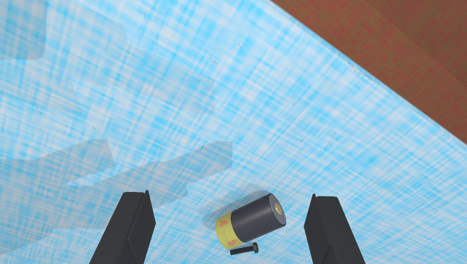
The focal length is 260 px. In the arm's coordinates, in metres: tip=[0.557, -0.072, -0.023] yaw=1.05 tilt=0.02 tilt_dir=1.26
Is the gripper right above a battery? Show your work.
Battery: pixel (250, 221)
Going straight down, the gripper lands at: (230, 128)
Gap right in the image ≈ 0.016 m
Gap up in the image ≈ -0.068 m
Image right, in the arm's axes = (cos(yaw), sin(yaw)) = (cos(1.05), sin(1.05)) = (0.498, 0.867)
Image up, in the arm's axes = (-sin(yaw), cos(yaw)) = (-0.867, 0.498)
Move = gap right * image right + gap up * image up = 0.016 * (0.498, 0.867) + (-0.068) * (-0.867, 0.498) = (0.067, -0.020) m
New position = tip + move = (0.557, -0.072) + (0.067, -0.020) = (0.624, -0.092) m
Length of the move = sqrt(0.067^2 + (-0.020)^2) = 0.070 m
Lined up (within 0.02 m)? 0.070 >= 0.02, so no
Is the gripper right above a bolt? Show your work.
Bolt: pixel (245, 249)
Going straight down, the gripper lands at: (230, 128)
Gap right in the image ≈ 0.016 m
Gap up in the image ≈ -0.131 m
Image right, in the arm's axes = (cos(yaw), sin(yaw)) = (cos(1.05), sin(1.05)) = (0.498, 0.867)
Image up, in the arm's axes = (-sin(yaw), cos(yaw)) = (-0.867, 0.498)
Move = gap right * image right + gap up * image up = 0.016 * (0.498, 0.867) + (-0.131) * (-0.867, 0.498) = (0.122, -0.051) m
New position = tip + move = (0.557, -0.072) + (0.122, -0.051) = (0.679, -0.123) m
Length of the move = sqrt(0.122^2 + (-0.051)^2) = 0.132 m
Lined up (within 0.02 m)? 0.132 >= 0.02, so no
